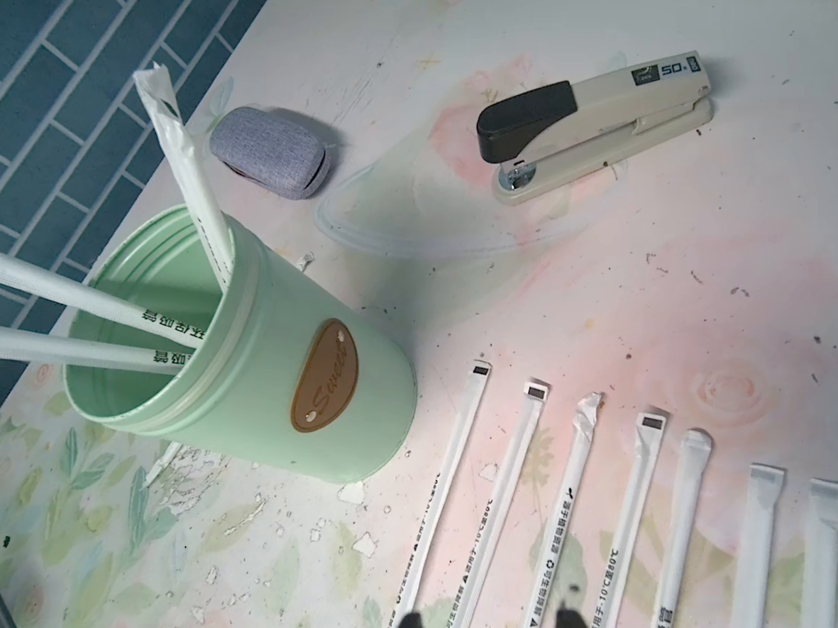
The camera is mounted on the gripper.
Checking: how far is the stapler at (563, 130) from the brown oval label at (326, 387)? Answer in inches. Around 8.4 in.
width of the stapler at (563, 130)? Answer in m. Just about 0.055 m.
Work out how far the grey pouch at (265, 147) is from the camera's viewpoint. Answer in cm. Depth: 44.9 cm.
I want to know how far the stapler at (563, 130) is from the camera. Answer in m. Its depth is about 0.314 m.
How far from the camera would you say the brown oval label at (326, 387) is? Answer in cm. It's about 25.0 cm away.
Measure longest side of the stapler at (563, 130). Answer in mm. 146 mm, roughly.
